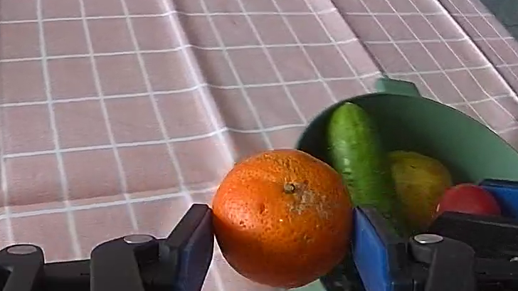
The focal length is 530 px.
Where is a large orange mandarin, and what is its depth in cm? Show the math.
Location: (283, 208)
Endpoints: (282, 150), (282, 287)
Size in the image = 287 − 150 = 137 px
Physical size ≈ 3.8 cm
Distance from the camera = focal length × physical size ÷ size in the image = 530 × 3.8 ÷ 137 = 14.7 cm
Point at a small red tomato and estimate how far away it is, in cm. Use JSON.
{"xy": [464, 198], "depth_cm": 17.7}
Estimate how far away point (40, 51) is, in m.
0.369
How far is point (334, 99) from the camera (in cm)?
43.6
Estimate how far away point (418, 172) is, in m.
0.315
